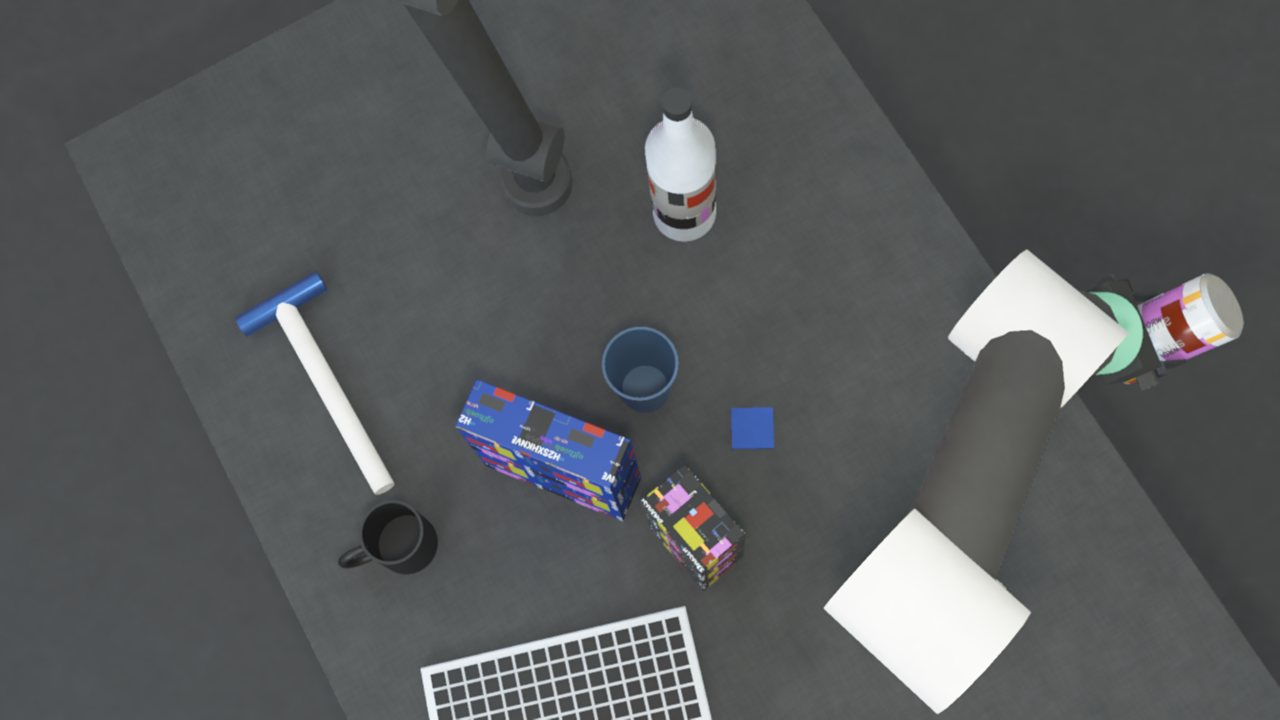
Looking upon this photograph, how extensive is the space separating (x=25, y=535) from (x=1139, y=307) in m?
1.855

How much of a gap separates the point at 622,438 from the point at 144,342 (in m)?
1.332

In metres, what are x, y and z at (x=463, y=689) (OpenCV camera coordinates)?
(-0.194, 0.362, 1.572)

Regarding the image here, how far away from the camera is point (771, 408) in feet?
5.423

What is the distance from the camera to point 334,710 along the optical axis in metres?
2.287

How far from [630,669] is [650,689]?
0.031m

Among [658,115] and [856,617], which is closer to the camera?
[856,617]

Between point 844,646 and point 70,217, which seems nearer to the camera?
point 844,646

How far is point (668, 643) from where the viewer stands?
1576 millimetres

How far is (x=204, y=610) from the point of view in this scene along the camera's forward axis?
234.3 centimetres

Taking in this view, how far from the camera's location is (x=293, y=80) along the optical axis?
1.806 m

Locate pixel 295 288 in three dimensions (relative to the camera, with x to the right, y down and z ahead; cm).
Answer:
(-41.0, -8.5, 170.1)

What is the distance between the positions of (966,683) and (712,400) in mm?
721

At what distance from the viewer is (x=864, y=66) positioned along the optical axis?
2542 millimetres

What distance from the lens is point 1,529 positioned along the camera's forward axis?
239.9 cm

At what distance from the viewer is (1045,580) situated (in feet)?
5.203
